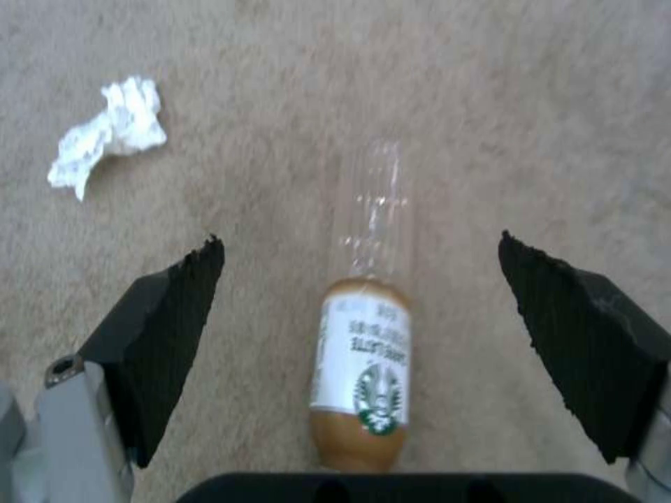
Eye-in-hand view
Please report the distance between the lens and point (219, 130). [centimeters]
Around 31.3 cm
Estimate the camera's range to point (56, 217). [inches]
Around 11.9 in
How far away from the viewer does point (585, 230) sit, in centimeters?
Around 22.6 cm
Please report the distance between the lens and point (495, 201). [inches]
Around 9.6 in
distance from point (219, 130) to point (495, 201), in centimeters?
Around 23.9 cm
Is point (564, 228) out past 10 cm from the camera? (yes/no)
Yes
